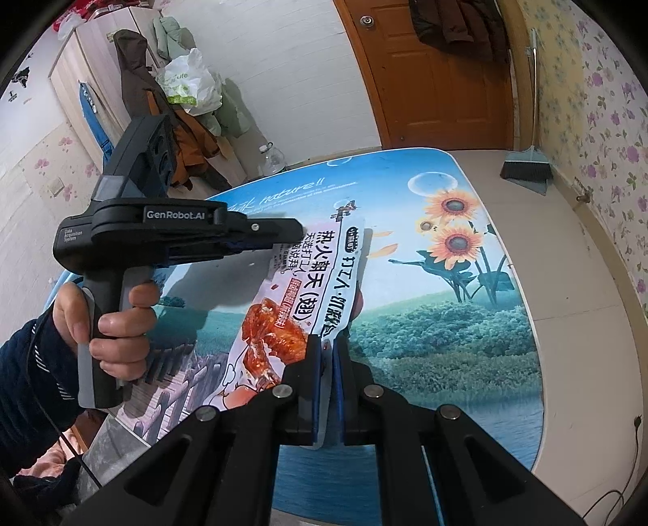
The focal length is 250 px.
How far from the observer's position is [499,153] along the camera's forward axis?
1.123 metres

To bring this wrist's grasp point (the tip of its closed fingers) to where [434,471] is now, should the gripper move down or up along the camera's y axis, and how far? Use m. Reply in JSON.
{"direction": "down", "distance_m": 0.022}

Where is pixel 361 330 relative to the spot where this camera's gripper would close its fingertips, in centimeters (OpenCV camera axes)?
(1.9, -0.7, 0.7)

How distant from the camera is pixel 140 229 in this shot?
0.101 m

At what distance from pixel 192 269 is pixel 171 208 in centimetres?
14.8

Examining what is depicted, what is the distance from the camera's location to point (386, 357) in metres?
0.121

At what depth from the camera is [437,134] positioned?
121.6 cm

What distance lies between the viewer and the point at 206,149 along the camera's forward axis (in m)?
1.019

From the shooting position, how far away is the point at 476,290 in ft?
0.415

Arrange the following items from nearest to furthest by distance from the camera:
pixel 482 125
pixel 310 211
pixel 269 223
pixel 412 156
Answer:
pixel 269 223 < pixel 310 211 < pixel 412 156 < pixel 482 125

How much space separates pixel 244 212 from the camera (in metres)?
0.292

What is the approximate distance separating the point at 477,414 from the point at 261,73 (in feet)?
5.502

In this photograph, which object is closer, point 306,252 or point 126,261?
point 126,261

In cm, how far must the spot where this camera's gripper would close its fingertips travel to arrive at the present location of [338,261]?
5.9

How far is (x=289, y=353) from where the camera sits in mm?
128

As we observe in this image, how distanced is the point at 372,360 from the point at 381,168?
0.217m

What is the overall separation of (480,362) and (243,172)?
187.4cm

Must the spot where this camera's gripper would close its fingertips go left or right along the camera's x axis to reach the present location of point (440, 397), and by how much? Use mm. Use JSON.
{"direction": "right", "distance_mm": 53}

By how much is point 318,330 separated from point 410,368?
0.054 meters

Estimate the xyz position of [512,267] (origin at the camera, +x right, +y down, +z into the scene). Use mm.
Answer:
(120, -6, 125)

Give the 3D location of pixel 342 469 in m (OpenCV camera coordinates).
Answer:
(0.008, 0.088, 0.088)

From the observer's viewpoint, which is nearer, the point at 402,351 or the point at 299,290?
the point at 402,351

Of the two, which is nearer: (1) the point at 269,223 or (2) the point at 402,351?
(2) the point at 402,351

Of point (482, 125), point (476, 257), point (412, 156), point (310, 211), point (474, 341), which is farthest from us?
point (482, 125)

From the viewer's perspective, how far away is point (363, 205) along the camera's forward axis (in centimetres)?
21.6

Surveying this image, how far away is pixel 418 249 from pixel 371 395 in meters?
0.117

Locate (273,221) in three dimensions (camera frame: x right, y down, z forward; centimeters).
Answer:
(-3.7, -4.1, 17.6)
